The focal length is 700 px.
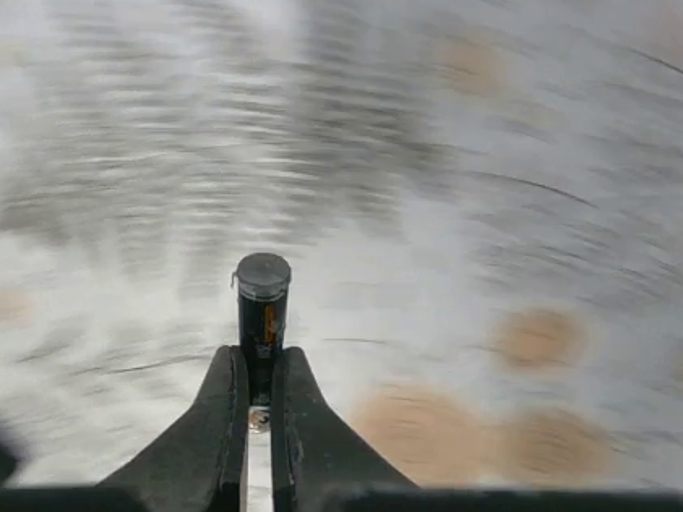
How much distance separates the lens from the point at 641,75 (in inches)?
7.04

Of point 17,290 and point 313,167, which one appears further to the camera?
point 17,290

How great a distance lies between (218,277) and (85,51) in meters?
0.080

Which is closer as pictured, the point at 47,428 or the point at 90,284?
the point at 90,284

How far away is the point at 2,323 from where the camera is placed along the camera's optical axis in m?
0.248

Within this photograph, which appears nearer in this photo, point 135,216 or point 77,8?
point 77,8

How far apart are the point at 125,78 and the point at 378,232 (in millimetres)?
87

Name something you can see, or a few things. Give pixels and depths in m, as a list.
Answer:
- battery [262,303]: 0.118 m

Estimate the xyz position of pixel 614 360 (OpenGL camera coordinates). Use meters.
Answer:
(0.077, -0.030, -0.208)

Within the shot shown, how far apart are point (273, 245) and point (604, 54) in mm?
103

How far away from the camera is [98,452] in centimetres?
26.3

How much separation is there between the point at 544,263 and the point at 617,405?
50mm

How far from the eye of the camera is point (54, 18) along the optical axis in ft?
0.658

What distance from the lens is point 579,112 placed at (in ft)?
0.606

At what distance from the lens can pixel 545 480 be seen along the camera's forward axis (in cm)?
22.7

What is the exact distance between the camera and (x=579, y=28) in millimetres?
177

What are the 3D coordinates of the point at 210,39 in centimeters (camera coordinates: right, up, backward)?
(-3.7, 6.0, -19.5)

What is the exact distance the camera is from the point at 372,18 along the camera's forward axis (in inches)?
7.29
